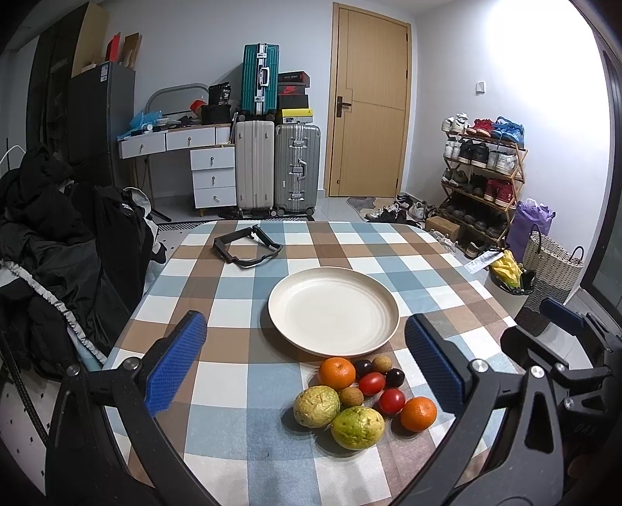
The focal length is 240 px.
estimated 3D distance, the checked worktop at pixel [241, 374] to pixel [469, 71] (feet): 8.2
Euclidean pixel [187, 157]–the empty plate at pixel [334, 311] (feet): 7.1
depth reading for pixel [407, 223] (feet): 5.6
the empty plate at pixel [334, 311] depth value (feet): 1.2
the checked worktop at pixel [241, 374] range from camera (feet): 0.8
